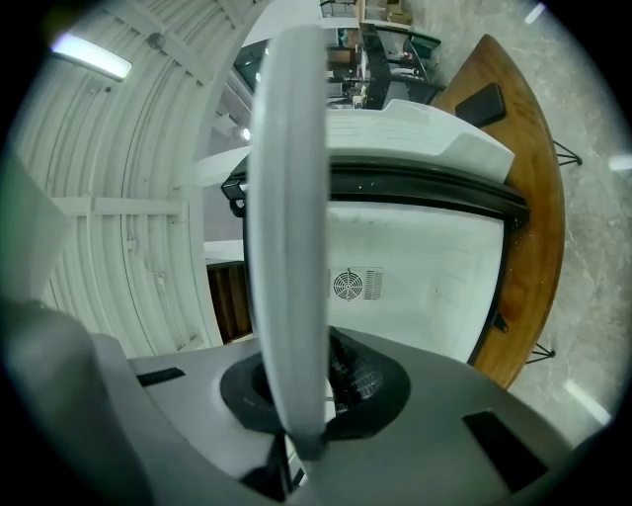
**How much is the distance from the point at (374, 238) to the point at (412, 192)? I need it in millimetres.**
The distance is about 241mm.

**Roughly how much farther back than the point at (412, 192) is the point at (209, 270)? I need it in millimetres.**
Around 1470mm deeper.

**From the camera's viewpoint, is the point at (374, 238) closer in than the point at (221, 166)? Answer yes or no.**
Yes

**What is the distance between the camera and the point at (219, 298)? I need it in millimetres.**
Roughly 1740mm from the viewpoint.

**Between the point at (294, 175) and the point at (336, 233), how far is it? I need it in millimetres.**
Looks like 344mm.

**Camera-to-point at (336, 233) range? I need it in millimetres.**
Roughly 389mm from the viewpoint.

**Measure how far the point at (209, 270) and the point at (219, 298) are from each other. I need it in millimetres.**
It comes to 424mm.

